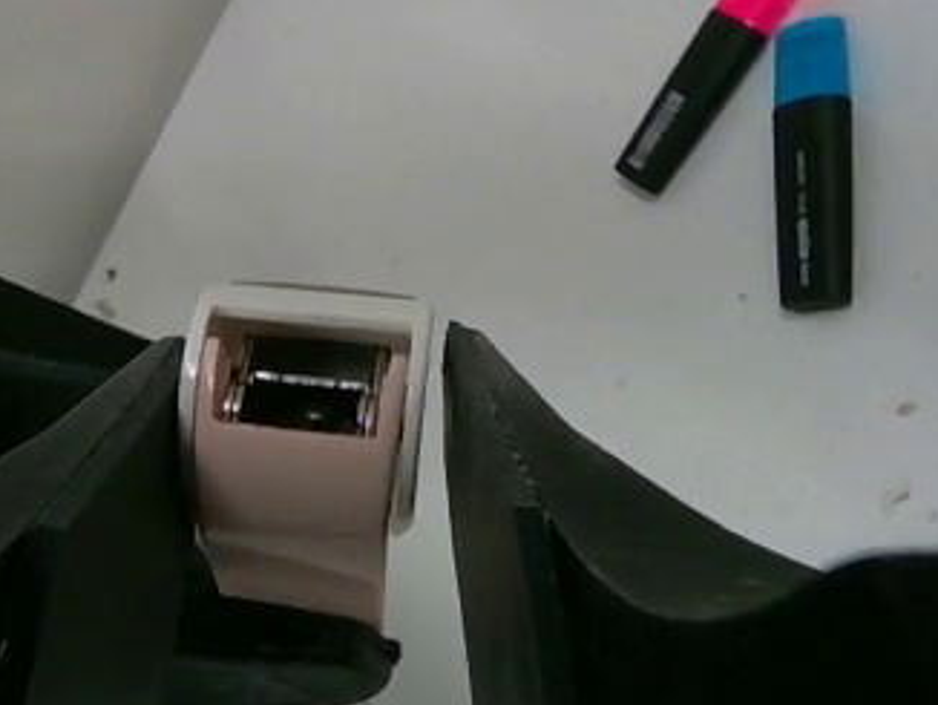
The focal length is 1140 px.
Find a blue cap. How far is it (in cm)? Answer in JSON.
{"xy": [812, 44], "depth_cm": 39.7}
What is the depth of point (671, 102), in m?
0.437
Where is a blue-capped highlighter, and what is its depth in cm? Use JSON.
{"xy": [812, 130], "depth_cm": 38.5}
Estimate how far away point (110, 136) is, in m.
0.782
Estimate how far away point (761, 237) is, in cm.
40.3
